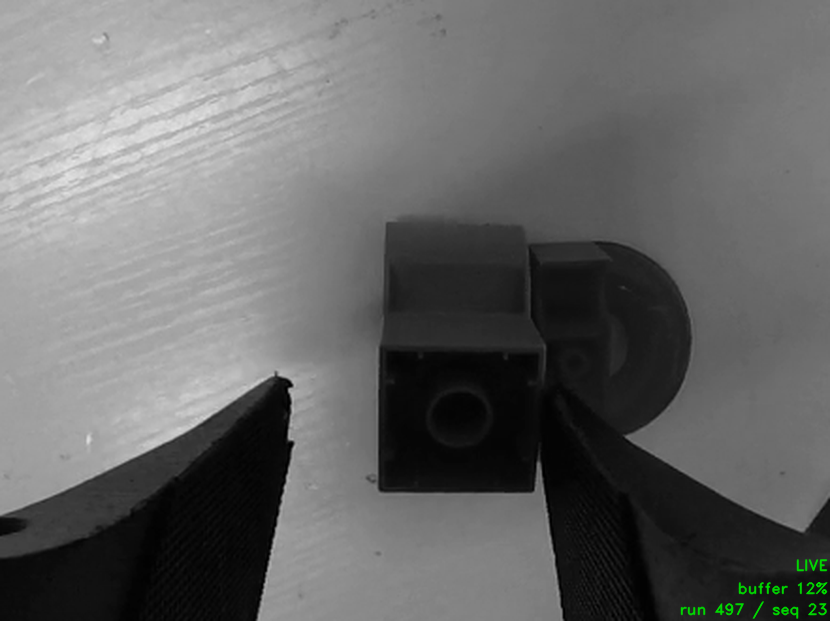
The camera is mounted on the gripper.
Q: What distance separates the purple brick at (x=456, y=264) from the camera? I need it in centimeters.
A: 15.7
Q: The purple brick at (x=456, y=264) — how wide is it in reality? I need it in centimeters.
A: 3.0
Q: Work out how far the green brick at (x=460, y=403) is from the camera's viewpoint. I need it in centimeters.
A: 14.7
